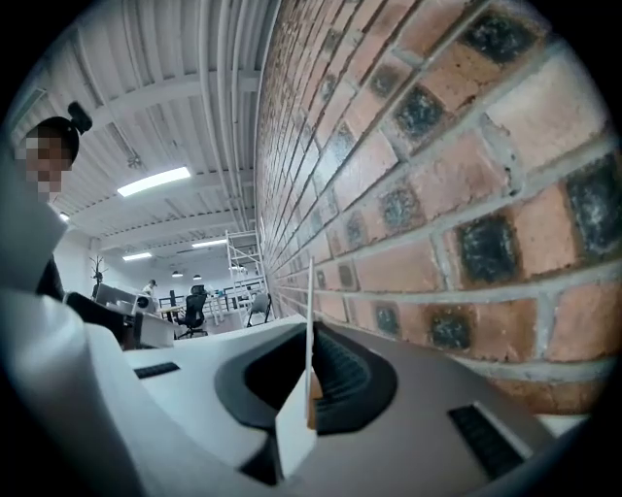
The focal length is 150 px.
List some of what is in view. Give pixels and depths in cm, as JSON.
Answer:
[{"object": "card stand", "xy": [310, 331], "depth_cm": 9.7}]

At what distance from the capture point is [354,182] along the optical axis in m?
0.177

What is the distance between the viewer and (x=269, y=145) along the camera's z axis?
2.174 feet

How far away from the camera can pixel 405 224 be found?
0.400ft

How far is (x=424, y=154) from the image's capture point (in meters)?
0.090

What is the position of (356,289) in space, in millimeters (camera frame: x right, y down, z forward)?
(69, 67, 210)

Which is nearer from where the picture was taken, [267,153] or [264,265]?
[267,153]

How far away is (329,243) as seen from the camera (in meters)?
0.263

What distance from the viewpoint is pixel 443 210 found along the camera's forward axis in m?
0.087

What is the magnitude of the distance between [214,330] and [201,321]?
524mm

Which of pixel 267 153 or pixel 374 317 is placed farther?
pixel 267 153

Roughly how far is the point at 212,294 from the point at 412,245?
4675 mm

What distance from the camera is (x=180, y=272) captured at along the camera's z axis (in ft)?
12.487

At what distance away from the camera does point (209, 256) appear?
4222 millimetres

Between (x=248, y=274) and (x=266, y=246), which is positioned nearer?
(x=266, y=246)

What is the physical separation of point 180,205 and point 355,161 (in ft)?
13.116

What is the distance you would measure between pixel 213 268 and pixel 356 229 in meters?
5.225

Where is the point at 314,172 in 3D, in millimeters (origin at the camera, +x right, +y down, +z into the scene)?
(9, -145, 273)
